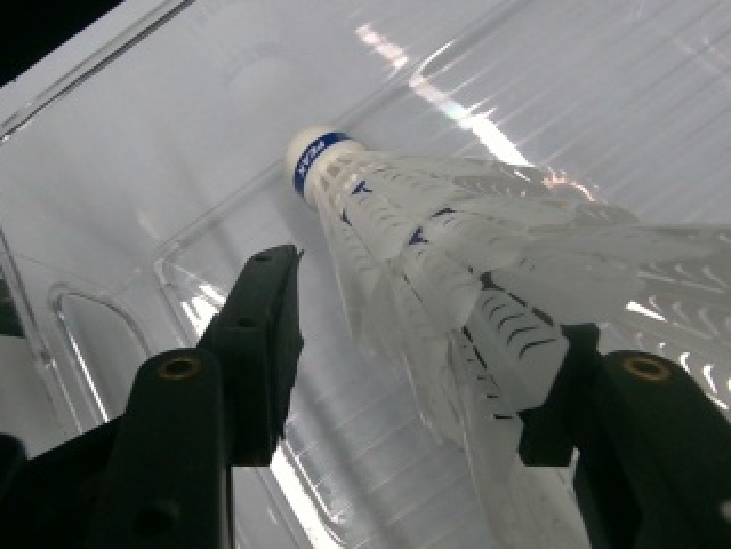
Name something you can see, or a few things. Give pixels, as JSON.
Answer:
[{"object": "white feather shuttlecock", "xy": [455, 241]}]

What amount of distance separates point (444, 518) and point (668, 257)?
97 millimetres

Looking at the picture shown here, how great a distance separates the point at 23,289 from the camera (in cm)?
10.4

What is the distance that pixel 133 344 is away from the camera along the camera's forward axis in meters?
0.181

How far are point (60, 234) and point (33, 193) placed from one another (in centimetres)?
2.8

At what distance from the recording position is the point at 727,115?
16.2 cm

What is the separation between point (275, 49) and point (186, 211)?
7.8 cm

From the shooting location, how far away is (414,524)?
0.146 m

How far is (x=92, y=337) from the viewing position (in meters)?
0.186

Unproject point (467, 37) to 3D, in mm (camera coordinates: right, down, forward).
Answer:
(38, -90, 189)

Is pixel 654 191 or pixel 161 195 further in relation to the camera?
pixel 161 195

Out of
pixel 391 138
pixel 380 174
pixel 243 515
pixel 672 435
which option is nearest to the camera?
pixel 672 435

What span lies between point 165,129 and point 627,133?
0.176 m

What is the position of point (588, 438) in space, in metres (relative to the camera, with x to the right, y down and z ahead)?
(0.032, 0.024, 0.073)

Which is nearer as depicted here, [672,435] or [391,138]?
[672,435]

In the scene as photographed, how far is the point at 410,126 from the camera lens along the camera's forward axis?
18.3 cm

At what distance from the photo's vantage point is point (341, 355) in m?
0.164

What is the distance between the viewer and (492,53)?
0.185 meters
